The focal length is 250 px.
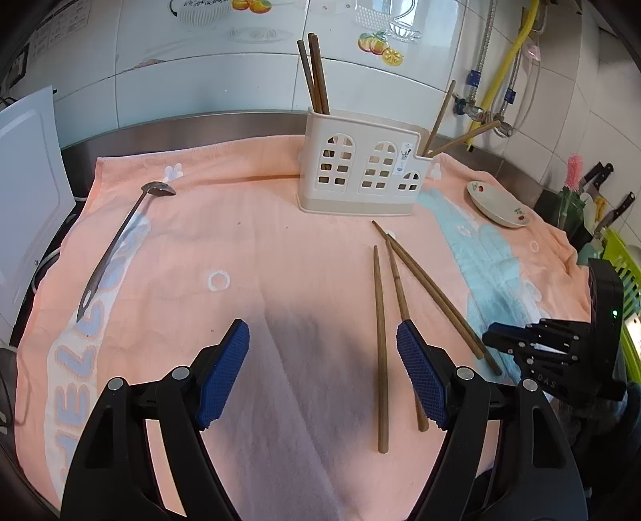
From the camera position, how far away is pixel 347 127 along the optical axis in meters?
0.269

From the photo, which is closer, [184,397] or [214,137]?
[184,397]

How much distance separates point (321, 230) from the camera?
32.5 centimetres

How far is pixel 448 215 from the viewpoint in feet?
1.416

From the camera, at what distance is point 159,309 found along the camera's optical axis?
0.197 meters

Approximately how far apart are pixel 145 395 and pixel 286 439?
0.122 m

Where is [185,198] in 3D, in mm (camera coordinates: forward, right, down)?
(324, -207, -92)

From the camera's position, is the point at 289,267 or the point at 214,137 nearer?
the point at 289,267

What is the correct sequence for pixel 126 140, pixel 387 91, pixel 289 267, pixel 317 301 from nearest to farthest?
pixel 317 301 → pixel 289 267 → pixel 126 140 → pixel 387 91

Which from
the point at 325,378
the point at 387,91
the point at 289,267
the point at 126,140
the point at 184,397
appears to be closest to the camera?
the point at 184,397

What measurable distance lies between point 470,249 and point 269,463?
1.307ft

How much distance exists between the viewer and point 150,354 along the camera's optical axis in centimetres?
16.4

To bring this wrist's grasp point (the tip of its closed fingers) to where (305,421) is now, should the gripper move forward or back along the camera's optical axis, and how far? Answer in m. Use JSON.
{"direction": "forward", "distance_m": 0.026}

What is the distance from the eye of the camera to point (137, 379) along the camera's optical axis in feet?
0.474

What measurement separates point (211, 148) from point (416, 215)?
369 millimetres

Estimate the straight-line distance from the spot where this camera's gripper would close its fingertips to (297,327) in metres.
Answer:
0.093

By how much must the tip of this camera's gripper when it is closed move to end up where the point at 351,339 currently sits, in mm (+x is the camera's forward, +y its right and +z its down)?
(86, 27, 38)

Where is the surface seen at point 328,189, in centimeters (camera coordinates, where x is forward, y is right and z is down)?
(33.1, 0.8, -9.6)

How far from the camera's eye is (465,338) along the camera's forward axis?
0.753 feet

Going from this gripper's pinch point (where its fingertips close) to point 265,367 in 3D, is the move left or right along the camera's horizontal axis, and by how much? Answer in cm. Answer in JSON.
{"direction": "left", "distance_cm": 4.7}

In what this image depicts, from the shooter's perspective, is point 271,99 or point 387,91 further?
point 387,91

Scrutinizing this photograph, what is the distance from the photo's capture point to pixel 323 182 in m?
0.324

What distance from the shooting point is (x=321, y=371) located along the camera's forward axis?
0.623ft

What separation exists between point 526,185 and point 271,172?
689mm

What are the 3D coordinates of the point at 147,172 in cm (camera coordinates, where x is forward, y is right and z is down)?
(33.0, -30.6, -15.1)

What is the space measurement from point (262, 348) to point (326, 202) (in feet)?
0.730

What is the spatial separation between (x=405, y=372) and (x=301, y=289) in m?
0.130
